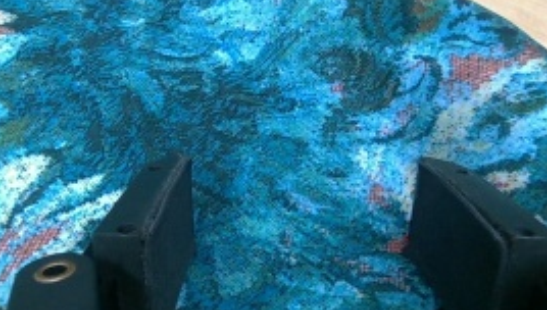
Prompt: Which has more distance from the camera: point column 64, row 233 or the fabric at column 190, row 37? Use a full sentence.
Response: In terms of distance to the camera, between the fabric at column 190, row 37 and point column 64, row 233 the larger belongs to the fabric at column 190, row 37.

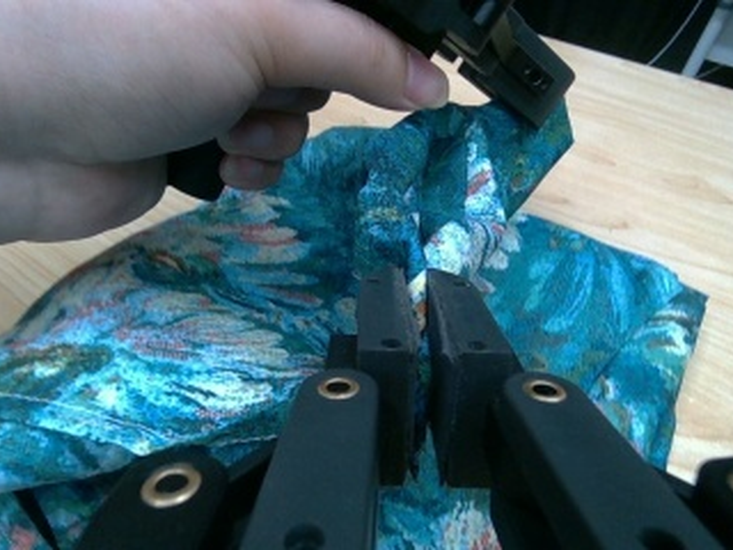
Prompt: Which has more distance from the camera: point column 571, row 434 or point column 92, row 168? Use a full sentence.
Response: In terms of distance to the camera, between point column 92, row 168 and point column 571, row 434 the larger belongs to point column 92, row 168.

